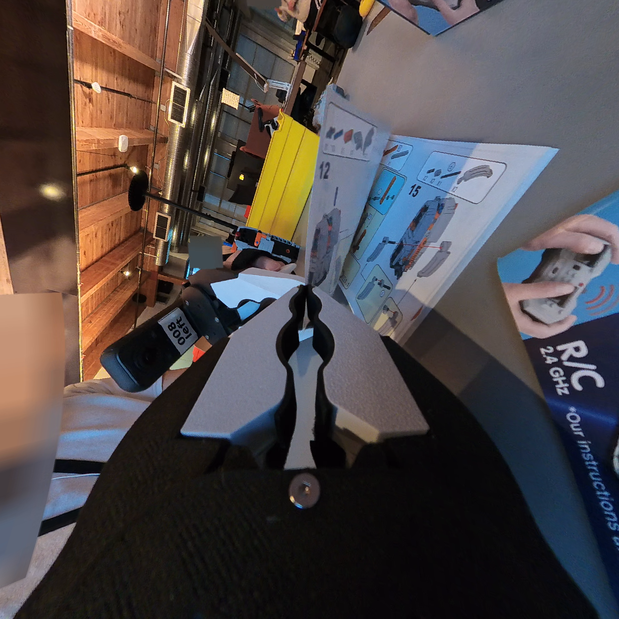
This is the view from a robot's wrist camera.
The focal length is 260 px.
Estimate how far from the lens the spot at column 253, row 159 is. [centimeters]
About 417.6 centimeters.

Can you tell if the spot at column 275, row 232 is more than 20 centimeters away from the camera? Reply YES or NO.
YES.

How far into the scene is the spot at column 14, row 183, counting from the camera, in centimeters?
About 231.6 centimeters.

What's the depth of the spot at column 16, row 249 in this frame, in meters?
About 2.633 meters.

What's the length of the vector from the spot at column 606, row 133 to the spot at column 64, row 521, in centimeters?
About 49.3 centimeters.

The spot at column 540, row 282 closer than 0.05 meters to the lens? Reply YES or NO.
NO.

